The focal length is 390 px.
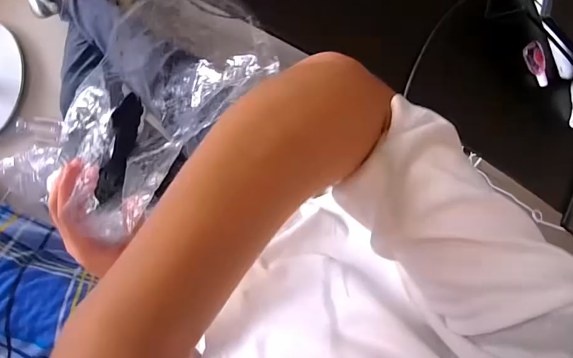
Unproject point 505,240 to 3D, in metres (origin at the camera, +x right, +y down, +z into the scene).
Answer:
(0.118, 0.035, 0.185)

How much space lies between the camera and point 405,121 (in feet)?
0.733

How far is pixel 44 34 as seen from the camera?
82.8cm

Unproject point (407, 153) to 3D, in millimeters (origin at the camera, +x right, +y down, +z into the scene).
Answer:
(69, -14, 214)

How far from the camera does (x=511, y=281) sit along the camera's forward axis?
0.179 m

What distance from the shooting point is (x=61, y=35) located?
2.700ft

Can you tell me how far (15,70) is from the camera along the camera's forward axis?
80.5cm

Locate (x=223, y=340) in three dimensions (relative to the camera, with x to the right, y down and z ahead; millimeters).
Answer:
(-73, 189, 422)

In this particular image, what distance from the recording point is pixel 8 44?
777mm

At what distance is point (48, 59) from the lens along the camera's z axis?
33.44 inches

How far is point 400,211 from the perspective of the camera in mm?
212

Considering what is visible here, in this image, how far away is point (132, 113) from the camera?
1.452 feet
